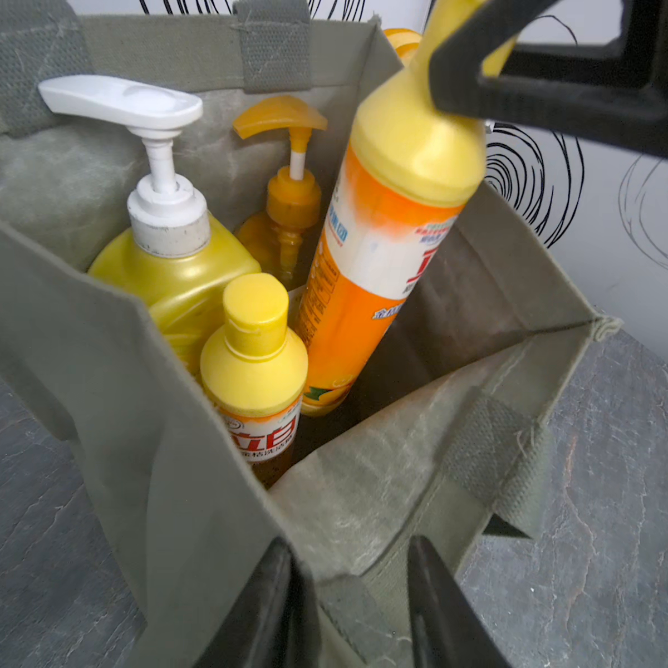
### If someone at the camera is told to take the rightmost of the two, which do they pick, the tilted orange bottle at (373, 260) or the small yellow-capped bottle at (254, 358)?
the tilted orange bottle

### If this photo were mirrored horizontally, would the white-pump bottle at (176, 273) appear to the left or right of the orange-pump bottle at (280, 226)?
right

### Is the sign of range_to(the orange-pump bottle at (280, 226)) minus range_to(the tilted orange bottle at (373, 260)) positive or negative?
positive

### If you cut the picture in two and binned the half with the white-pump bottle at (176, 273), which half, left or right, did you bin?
left

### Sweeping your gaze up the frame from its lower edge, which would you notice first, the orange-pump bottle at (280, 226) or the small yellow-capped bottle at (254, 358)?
the small yellow-capped bottle

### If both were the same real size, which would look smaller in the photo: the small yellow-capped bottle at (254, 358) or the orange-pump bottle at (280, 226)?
the orange-pump bottle

